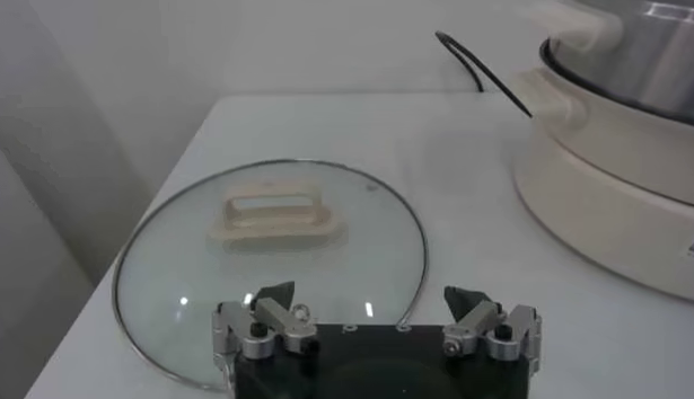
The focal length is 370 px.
Input: Distance from camera: which is greater, the point at (466, 280) or the point at (66, 49)?
Output: The point at (66, 49).
Input: Which is more close to camera, the point at (304, 203) or the point at (24, 168)?
Output: The point at (304, 203).
Input: Depth of the point at (455, 355) from the viewer?
Output: 148 millimetres.
Input: i need the depth for the point at (357, 316)
Output: 293 millimetres.
Input: Let me know the depth of the point at (652, 161).
Output: 267 millimetres.
